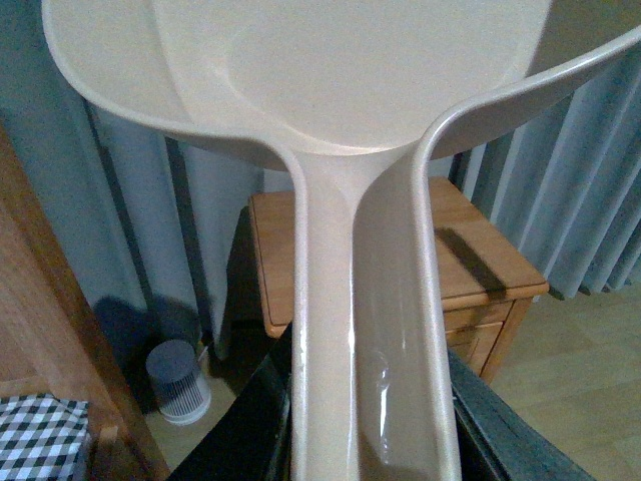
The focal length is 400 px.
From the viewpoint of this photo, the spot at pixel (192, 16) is 186 millimeters away.
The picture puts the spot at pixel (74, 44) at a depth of 137 millimeters.
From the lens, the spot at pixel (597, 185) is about 1063 millimeters away.
